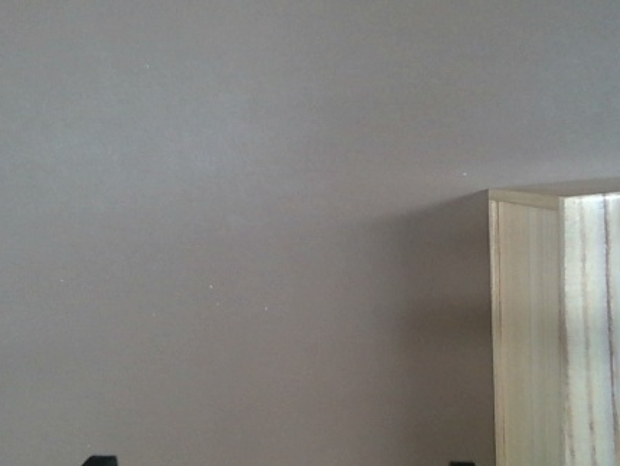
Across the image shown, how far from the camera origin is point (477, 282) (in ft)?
1.99

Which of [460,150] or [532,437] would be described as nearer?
[532,437]

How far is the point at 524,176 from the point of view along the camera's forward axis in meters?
0.59

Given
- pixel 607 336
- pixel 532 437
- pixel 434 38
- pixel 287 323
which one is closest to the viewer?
pixel 607 336

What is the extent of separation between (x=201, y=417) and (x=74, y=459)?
17.0 cm

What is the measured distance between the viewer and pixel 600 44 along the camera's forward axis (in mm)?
576

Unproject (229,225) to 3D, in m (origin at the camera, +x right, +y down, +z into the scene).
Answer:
(-0.088, -0.007, 0.619)

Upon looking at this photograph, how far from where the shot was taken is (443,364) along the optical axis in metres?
0.62

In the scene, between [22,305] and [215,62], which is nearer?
[215,62]

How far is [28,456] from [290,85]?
1.770 ft

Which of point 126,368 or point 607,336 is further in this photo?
point 126,368

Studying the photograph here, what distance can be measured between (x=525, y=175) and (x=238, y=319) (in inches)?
13.73

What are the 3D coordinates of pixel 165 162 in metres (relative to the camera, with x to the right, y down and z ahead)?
(-0.157, -0.076, 0.617)

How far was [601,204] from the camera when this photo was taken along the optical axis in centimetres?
38.5

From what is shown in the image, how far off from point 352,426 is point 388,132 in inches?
13.11

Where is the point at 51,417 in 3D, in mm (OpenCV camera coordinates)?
(-311, 222, 656)

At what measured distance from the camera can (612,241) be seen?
0.39 m

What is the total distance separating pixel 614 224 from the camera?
0.39 metres

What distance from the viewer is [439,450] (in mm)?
627

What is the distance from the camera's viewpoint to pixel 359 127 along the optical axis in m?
0.60

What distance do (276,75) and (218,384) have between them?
34.8cm

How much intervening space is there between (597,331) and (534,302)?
0.255 ft

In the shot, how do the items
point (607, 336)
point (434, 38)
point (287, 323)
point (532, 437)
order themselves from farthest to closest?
point (287, 323) > point (434, 38) > point (532, 437) > point (607, 336)
